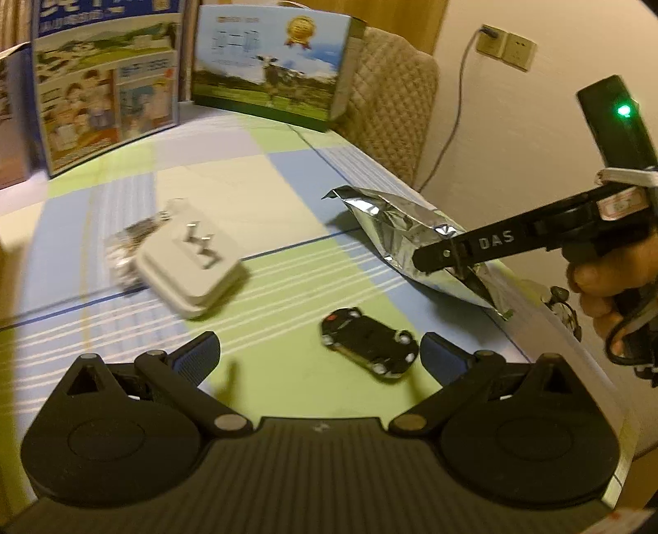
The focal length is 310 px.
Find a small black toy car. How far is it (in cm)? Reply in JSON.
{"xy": [370, 349], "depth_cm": 17.9}
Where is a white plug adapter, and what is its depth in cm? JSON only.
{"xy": [191, 270], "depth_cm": 18.0}
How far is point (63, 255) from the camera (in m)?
0.20
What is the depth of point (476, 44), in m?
0.60
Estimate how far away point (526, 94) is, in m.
0.55
